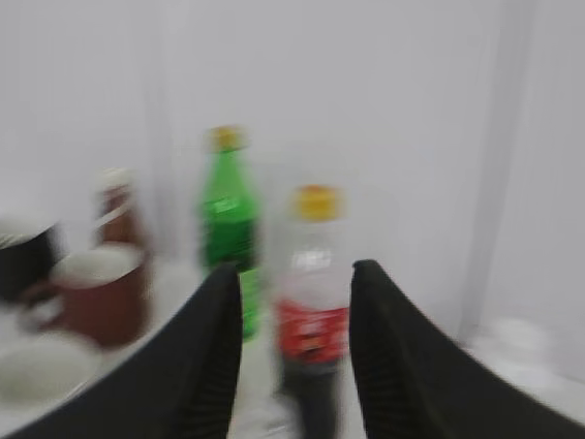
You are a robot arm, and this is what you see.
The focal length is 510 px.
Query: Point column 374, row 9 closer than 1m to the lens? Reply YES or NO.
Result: YES
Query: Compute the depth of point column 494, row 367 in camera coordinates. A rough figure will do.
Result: about 0.38m
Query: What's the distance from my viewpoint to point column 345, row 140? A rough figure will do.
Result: about 0.51m
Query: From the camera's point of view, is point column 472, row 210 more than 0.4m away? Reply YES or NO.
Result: YES
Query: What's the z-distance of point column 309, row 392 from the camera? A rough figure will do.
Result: about 0.38m
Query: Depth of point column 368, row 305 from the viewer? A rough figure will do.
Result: about 0.10m
